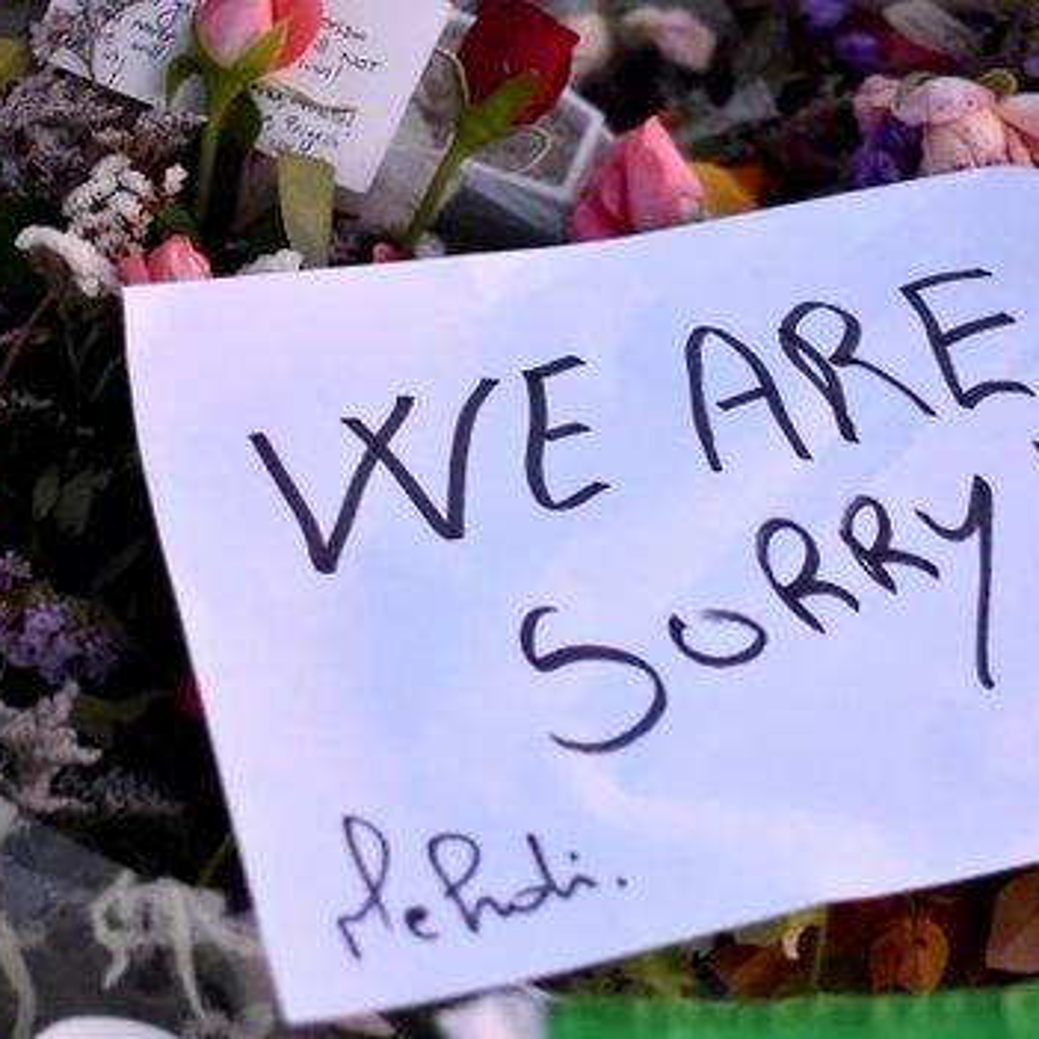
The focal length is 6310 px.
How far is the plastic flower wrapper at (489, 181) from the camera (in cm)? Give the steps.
Opposite edges: (475, 17), (352, 214)
Real size ≈ 7.1 cm
Apparent size = √((475 - 352)² + (214 - 17)²) = 232 px
Depth = focal length × real size / apparent size = 6310 × 7.1 / 232 = 193.1 cm
